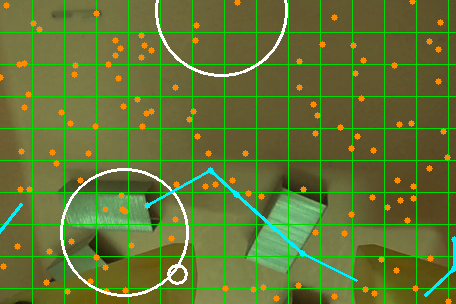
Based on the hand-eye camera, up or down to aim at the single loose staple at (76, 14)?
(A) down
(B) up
B
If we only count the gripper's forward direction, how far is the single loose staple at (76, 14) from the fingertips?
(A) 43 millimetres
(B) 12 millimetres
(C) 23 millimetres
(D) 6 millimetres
C
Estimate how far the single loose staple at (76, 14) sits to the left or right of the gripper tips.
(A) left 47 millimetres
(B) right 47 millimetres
A
